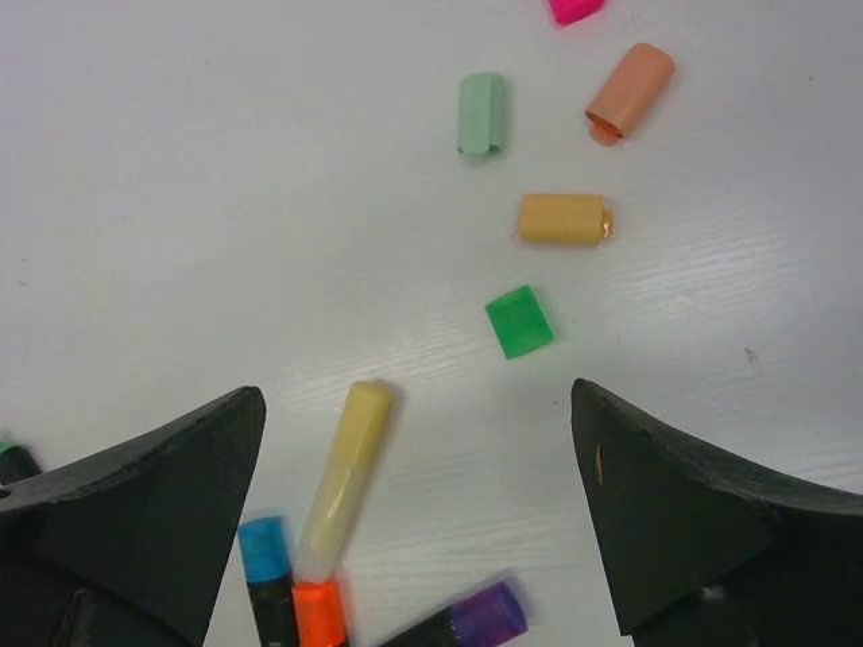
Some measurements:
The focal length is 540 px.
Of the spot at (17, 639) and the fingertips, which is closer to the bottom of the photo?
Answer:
the spot at (17, 639)
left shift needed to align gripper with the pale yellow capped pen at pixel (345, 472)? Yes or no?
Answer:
yes
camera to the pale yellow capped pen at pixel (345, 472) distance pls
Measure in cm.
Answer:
roughly 28.8 cm
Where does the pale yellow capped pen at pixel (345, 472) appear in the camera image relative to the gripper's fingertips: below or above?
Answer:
below
